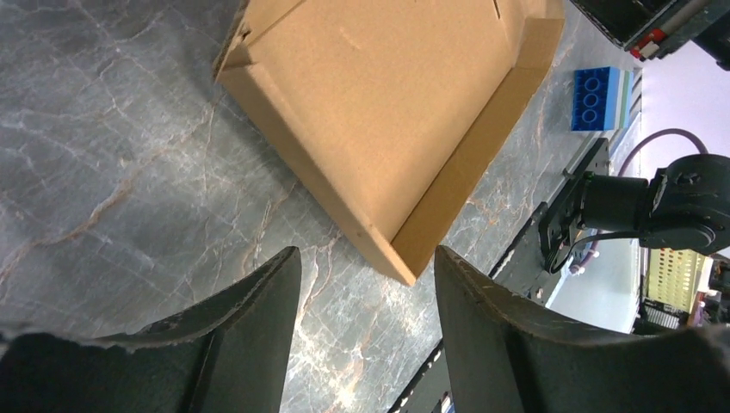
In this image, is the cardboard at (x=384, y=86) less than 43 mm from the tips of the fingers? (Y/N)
N
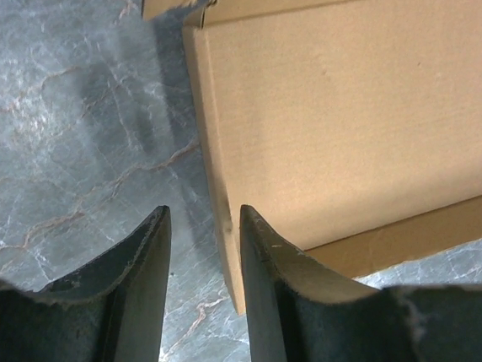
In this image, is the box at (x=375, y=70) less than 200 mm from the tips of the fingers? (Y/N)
Y
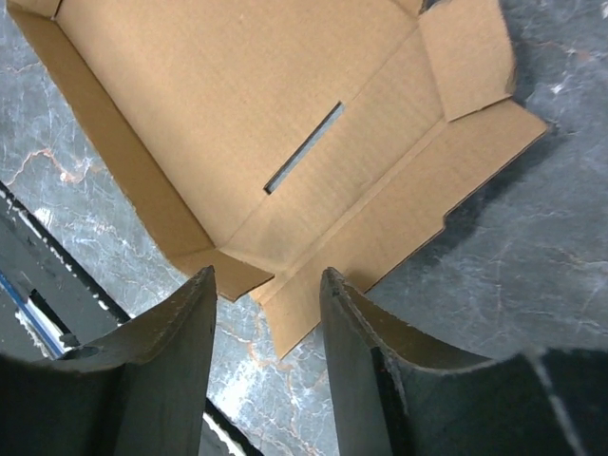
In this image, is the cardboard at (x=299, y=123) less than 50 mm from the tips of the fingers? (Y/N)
N
